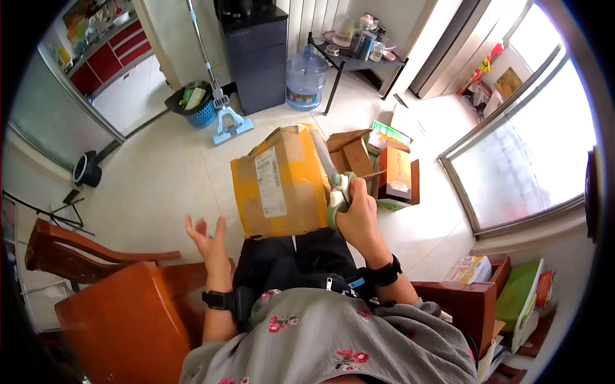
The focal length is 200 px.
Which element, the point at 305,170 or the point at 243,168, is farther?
the point at 243,168

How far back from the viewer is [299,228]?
32.4cm

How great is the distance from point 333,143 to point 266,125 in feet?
1.678

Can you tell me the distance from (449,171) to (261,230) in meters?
1.552

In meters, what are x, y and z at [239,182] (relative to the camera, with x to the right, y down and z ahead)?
(-0.140, -0.025, 0.435)

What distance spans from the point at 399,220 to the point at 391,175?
1.190 feet

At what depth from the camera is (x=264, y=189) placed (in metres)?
0.390

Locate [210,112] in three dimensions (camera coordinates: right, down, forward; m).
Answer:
(-0.600, -0.541, 1.132)

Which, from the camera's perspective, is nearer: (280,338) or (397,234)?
(280,338)

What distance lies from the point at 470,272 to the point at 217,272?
1398 mm

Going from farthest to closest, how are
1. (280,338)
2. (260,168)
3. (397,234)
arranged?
(397,234)
(260,168)
(280,338)

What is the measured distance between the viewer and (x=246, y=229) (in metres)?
0.432

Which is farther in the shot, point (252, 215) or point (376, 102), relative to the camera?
point (376, 102)

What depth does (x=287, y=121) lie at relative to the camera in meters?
1.311

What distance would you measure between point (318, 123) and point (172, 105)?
101.1 centimetres

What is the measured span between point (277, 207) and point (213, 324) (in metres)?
0.259

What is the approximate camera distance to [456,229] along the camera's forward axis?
115.2 cm

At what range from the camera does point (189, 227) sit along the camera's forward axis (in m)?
0.357

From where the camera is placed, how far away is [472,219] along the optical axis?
3.780 feet

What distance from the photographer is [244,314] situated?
313 millimetres

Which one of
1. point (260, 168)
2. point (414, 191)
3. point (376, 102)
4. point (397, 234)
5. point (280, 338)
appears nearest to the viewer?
point (280, 338)

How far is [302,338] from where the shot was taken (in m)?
0.208

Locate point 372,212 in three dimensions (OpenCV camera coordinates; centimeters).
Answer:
(11.2, 2.9, 29.4)
